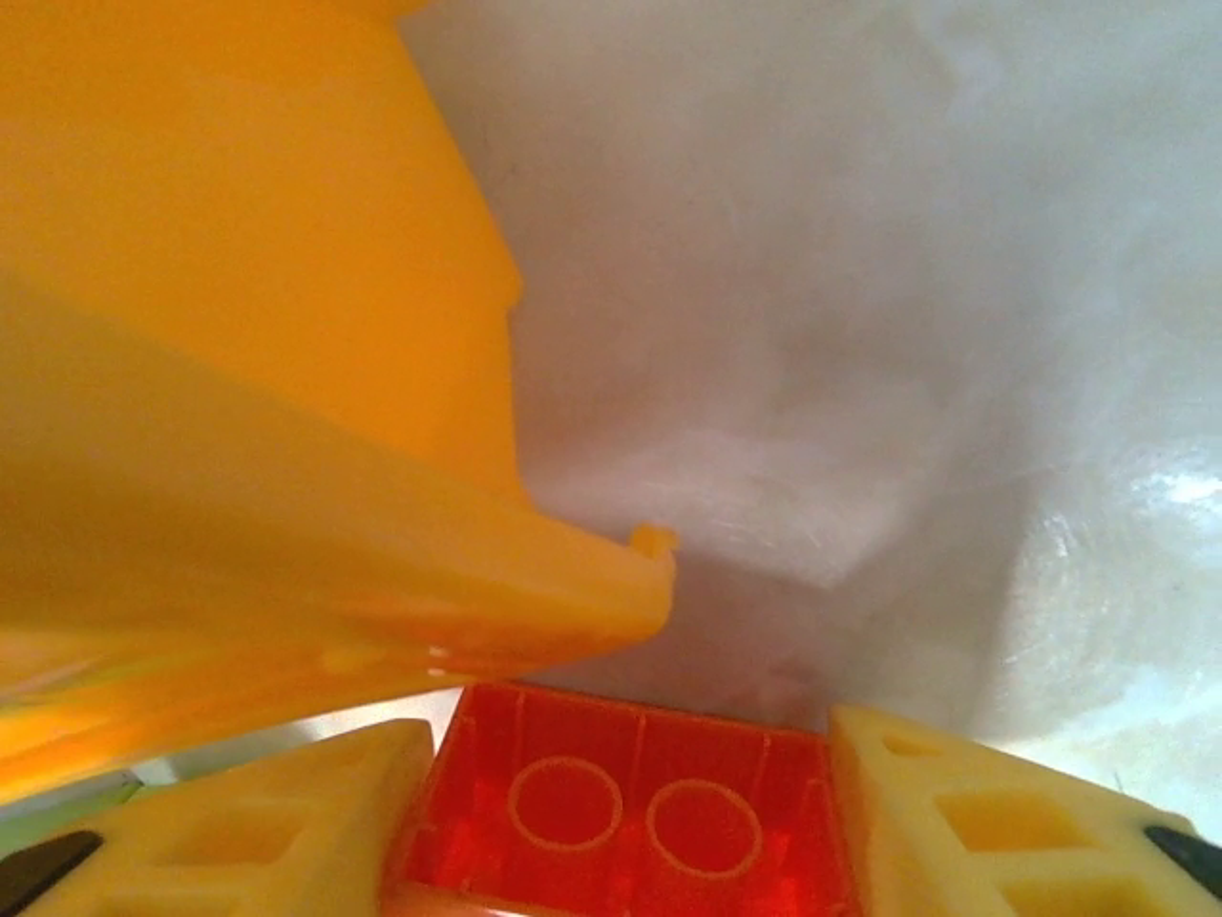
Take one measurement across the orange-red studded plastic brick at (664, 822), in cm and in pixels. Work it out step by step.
Actual size ≈ 4.4 cm
Edges: (427, 782), (842, 852)
Apparent size = √((842 − 427)² + (852 − 782)²) = 421 px
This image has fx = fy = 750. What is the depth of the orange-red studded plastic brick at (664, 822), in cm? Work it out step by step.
Distance = focal length × actual size ÷ apparent size = 750 × 4.4 ÷ 421 = 7.8 cm
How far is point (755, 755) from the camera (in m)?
0.083
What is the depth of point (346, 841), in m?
0.064
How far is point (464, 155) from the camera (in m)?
0.075
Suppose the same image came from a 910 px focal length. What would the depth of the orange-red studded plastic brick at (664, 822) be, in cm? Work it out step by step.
Distance = focal length × actual size ÷ apparent size = 910 × 4.4 ÷ 421 = 9.5 cm
